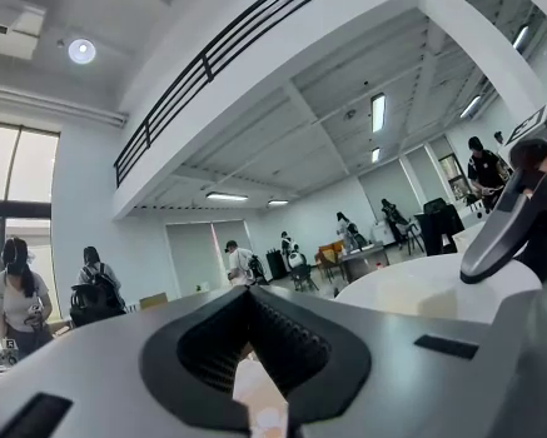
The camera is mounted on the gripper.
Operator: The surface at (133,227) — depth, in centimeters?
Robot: 320.9 cm
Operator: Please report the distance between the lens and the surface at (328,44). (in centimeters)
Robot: 110.5 cm
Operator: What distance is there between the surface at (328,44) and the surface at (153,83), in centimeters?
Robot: 316.6 cm
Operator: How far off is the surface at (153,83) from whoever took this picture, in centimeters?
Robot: 246.5 cm
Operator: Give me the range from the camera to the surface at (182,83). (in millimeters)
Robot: 2038 mm
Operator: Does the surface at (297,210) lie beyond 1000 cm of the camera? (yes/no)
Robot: no
